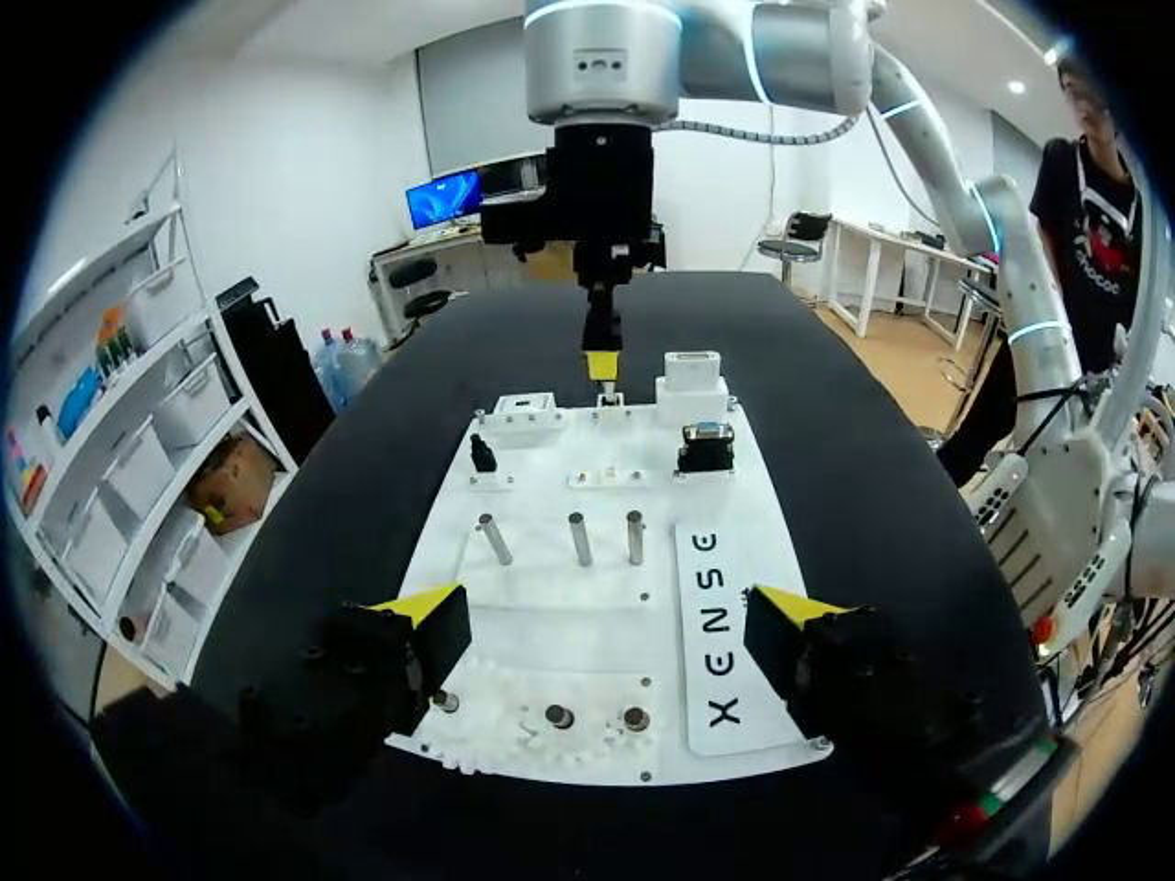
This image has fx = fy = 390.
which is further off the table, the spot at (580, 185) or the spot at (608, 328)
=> spot at (580, 185)
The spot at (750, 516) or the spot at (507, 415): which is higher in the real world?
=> spot at (507, 415)
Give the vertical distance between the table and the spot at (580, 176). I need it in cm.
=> 20.7
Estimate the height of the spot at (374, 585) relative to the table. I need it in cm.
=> 0.0
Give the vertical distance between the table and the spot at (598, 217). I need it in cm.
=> 17.9
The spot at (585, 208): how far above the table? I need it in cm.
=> 18.6
